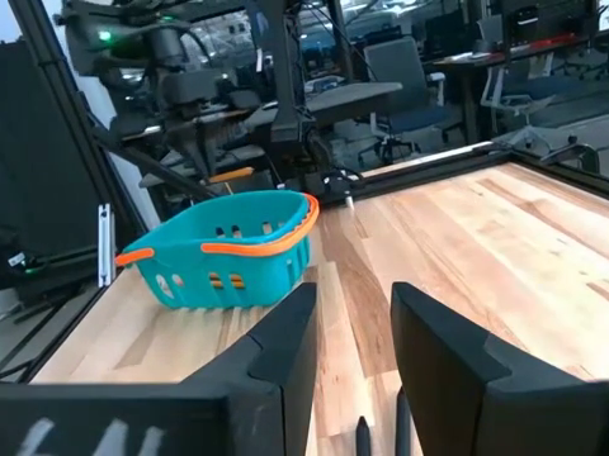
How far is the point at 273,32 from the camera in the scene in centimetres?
67.1

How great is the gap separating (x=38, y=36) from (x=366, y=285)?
2.077 ft

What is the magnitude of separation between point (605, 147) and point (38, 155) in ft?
13.03

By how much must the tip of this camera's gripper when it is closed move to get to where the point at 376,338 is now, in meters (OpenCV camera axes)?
(0.054, 0.087, 0.279)

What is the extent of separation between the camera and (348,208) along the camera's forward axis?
0.75 m

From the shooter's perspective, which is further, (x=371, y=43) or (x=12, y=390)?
(x=371, y=43)

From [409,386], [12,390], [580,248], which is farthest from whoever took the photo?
[580,248]

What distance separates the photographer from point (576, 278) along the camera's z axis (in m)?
0.40

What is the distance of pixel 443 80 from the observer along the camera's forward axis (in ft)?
10.59

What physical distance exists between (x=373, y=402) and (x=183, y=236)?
407mm

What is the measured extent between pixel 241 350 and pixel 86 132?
74.7 cm

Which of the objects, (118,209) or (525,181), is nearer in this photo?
(525,181)

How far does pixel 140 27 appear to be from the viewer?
0.46m

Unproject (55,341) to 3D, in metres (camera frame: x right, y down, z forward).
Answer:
(-0.329, 0.150, 0.548)

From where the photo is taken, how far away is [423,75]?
10.377ft

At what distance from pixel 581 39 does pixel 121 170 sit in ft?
9.10

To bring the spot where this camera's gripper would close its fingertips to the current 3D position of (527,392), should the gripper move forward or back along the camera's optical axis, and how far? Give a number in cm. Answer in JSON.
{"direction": "back", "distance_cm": 5.4}

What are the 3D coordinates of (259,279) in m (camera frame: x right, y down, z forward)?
(-0.051, 0.059, 0.471)

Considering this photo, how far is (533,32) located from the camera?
2.46 meters

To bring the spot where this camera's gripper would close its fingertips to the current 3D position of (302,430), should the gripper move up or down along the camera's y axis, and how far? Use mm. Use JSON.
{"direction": "down", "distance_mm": 19}

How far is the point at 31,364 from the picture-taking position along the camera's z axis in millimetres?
502

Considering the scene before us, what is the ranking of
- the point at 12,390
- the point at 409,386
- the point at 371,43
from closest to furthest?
the point at 12,390 < the point at 409,386 < the point at 371,43

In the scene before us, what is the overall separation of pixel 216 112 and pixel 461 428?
0.51m

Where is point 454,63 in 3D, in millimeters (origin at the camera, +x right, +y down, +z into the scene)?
(1044, -1141, 2812)

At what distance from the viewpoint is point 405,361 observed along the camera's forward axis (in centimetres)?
9.2

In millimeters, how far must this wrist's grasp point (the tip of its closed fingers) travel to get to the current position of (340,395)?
252

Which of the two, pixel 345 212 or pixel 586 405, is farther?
pixel 345 212
